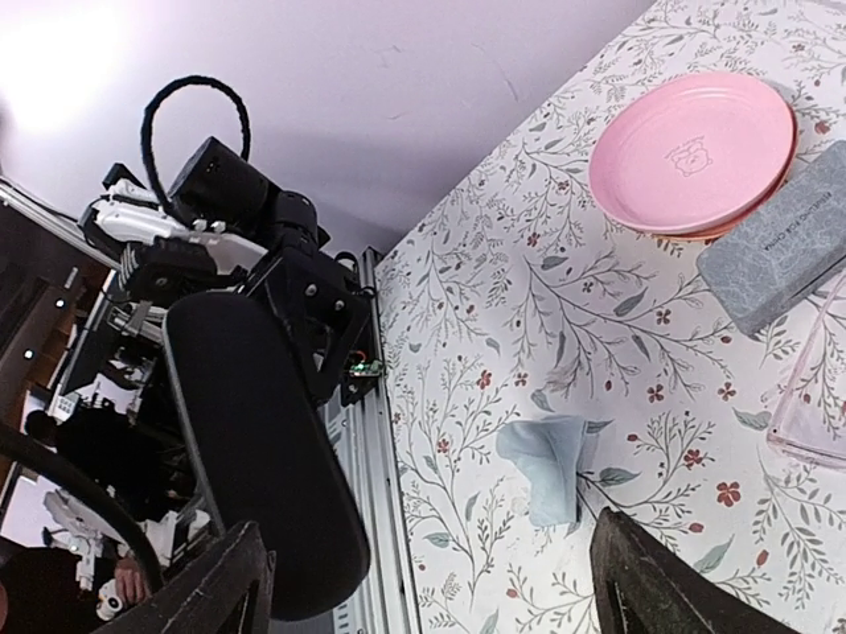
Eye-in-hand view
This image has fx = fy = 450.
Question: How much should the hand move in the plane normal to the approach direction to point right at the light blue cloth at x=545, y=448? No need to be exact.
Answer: 3 inches to the right, 5 inches down.

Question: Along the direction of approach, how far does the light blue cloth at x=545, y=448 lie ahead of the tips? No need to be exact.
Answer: 7 inches.

